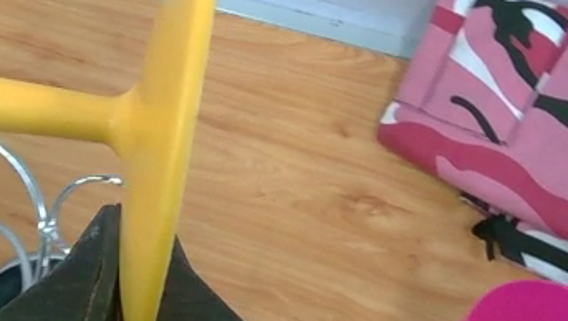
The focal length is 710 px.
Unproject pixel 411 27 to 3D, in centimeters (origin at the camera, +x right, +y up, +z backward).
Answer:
(11.6, 12.5, -68.9)

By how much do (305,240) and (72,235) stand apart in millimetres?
195

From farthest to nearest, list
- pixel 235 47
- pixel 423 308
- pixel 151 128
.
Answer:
pixel 235 47, pixel 423 308, pixel 151 128

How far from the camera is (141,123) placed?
105 millimetres

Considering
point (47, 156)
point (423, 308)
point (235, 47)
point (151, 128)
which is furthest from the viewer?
point (235, 47)

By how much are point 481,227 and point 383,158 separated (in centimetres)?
9.7

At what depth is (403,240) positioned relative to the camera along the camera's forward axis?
0.601 m

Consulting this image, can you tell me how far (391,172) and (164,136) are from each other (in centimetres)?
54.7

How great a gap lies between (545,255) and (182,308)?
53.7 centimetres

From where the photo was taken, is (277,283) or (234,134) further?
(234,134)

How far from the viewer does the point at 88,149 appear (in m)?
0.621

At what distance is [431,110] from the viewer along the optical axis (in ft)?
1.973

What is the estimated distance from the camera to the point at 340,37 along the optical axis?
2.267 ft

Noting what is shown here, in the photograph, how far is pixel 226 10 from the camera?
699 mm

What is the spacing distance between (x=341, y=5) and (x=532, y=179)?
24.3 centimetres

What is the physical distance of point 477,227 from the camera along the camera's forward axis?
58.7 centimetres

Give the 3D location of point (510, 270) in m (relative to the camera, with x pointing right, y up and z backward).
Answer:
(0.172, -0.085, -0.594)

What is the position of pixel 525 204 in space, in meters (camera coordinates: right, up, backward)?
(0.175, -0.032, -0.565)

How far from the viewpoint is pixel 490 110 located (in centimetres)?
58.5

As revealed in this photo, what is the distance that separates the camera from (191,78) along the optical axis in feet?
0.282

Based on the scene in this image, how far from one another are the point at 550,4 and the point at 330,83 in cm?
18.7

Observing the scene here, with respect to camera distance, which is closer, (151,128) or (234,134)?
(151,128)

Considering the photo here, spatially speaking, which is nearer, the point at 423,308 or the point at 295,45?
the point at 423,308
